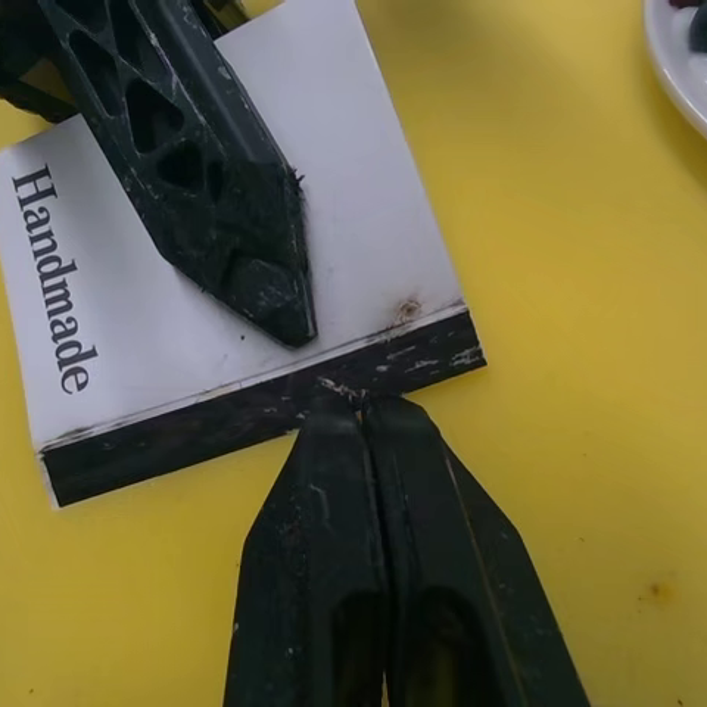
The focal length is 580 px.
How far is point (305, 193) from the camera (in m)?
0.11
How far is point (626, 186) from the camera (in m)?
0.12
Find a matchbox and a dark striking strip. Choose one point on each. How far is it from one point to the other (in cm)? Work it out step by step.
Matchbox: pixel (167, 336), depth ≈ 10.7 cm
Dark striking strip: pixel (267, 420), depth ≈ 10.4 cm
Difference in the image plane ≈ 2.4 cm
Depth difference = 10.7 - 10.4 = 0.3 cm
Distance = √(difference in the image plane² + depth difference²) = √(2.4² + 0.3²) = 2.4 cm
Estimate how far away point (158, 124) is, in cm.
10.2
